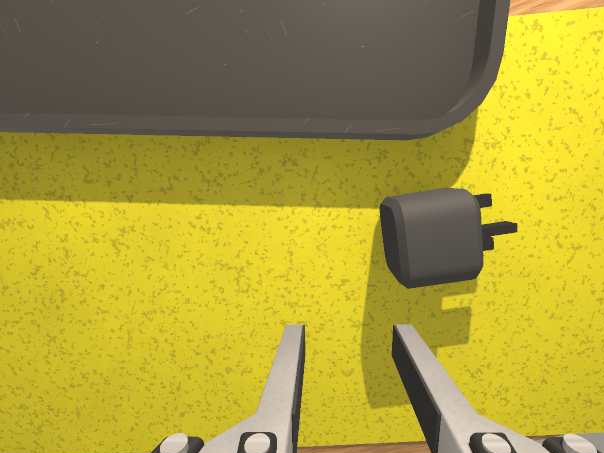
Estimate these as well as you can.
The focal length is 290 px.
Prompt: Fingertips to the charger, what's the distance?
Response: Approx. 5.4 cm

Prompt: Looking at the gripper, is pixel (451, 243) off to its left or its right?
Response: Right

Prompt: How far should the hand move laterally to line up with pixel (108, 80)?
Response: Left by 11.6 cm

Prompt: Given the wrist camera frame, should the end effector be moved up or down to point directly at pixel (574, 36)?
Response: Up

Prompt: How far laterally do the gripper fingers have to travel to be aligned with pixel (574, 36)?
Response: Right by 11.2 cm

Prompt: In this camera frame, is pixel (108, 80) above or below where the gripper is pointing, i.e. should it move up or down?
Response: Up

Prompt: Which direction along the image's vertical axis must the gripper shift to point at pixel (451, 243)?
Response: Up

